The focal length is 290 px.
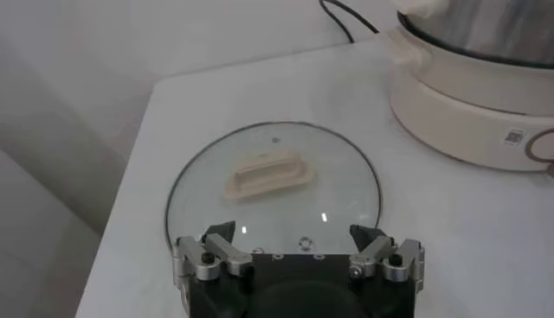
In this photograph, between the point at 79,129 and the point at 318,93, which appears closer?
the point at 318,93

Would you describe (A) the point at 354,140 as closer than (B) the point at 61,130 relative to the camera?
Yes

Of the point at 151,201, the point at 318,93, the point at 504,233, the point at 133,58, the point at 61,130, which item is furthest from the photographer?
the point at 61,130

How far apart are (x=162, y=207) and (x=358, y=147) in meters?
0.291

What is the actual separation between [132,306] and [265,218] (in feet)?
0.553

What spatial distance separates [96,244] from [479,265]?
79.2 centimetres

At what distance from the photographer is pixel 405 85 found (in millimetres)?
400

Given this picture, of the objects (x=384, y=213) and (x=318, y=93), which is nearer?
(x=384, y=213)

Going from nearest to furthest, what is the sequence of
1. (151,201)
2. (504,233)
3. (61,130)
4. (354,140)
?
(504,233), (151,201), (354,140), (61,130)

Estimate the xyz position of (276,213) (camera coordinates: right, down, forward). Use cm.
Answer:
(-0.3, 6.5, 35.0)

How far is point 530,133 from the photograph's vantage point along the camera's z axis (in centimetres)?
31.5

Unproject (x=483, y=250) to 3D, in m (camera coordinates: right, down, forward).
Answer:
(0.217, 0.095, 0.298)

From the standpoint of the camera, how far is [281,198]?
0.363 meters

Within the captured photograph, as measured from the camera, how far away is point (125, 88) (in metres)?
0.627

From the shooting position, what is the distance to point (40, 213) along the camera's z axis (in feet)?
1.887

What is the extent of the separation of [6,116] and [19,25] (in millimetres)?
221

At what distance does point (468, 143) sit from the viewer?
355mm

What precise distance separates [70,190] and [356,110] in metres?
0.801

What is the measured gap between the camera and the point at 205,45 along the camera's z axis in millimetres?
599

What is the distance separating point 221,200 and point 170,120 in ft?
0.748

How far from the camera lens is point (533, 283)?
272mm

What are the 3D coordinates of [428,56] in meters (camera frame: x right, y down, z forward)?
(0.176, -0.122, 0.333)

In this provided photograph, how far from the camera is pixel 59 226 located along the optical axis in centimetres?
61.4
